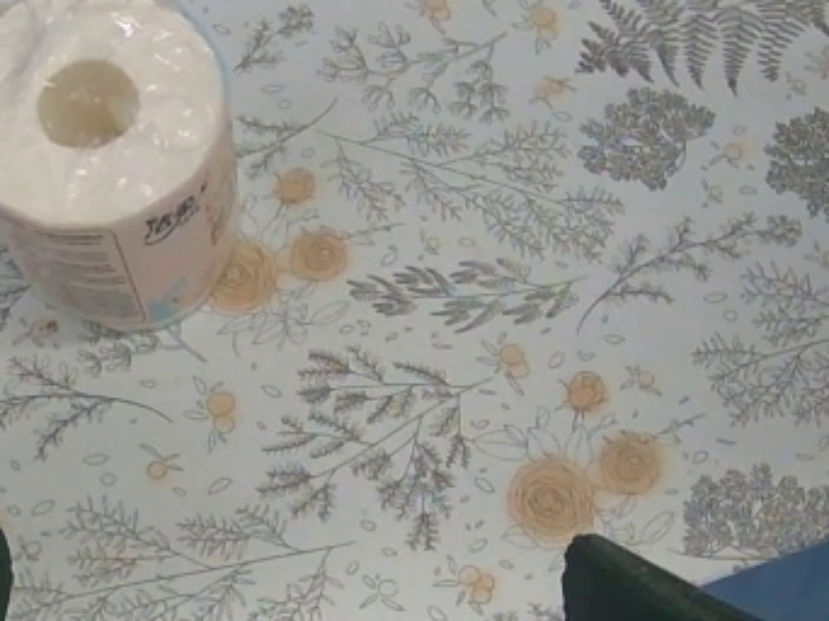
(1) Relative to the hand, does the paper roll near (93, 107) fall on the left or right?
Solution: left
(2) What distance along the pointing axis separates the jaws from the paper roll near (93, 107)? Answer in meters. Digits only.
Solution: 0.254
